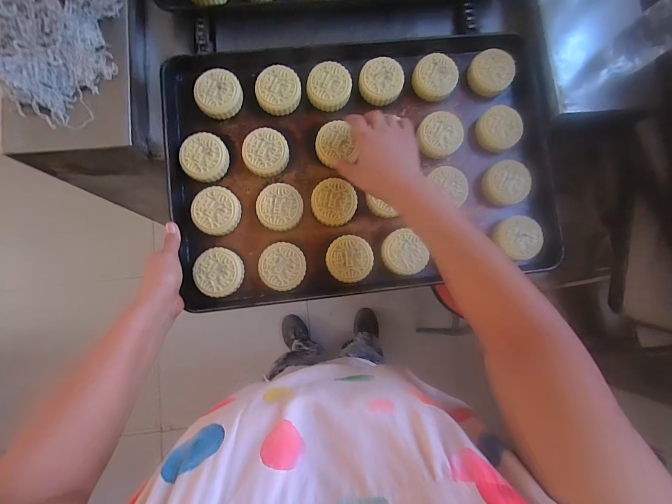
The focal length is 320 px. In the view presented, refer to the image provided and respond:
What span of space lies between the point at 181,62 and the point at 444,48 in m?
0.43

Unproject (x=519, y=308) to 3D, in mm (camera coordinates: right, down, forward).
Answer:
(167, 51, 292)

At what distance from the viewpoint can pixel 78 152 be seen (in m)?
0.45

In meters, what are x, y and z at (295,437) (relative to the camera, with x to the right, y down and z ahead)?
(-0.032, 0.145, 0.252)

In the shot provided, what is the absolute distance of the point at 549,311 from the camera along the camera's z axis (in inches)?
11.34

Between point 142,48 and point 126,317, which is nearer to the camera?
point 126,317

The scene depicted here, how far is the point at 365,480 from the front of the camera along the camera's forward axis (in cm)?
21.6

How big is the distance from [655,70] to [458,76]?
415mm

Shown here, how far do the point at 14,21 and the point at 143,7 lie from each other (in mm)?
181

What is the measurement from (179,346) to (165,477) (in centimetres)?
121.8

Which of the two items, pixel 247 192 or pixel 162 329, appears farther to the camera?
pixel 247 192

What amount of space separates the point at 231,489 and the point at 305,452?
5.6 centimetres

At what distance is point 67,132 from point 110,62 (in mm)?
119

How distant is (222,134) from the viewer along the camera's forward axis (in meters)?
0.51

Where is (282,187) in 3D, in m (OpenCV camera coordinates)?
(-0.081, -0.099, 0.491)

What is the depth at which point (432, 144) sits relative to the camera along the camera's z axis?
0.51 meters

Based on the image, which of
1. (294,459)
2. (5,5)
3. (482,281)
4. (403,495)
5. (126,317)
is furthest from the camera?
(5,5)

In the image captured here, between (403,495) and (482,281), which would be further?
(482,281)

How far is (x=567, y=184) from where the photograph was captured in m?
0.83

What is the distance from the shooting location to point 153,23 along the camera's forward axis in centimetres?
54.2

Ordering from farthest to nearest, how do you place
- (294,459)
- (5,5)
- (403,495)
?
(5,5) > (294,459) > (403,495)

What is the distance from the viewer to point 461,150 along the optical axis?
21.32 inches

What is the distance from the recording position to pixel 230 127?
518 mm
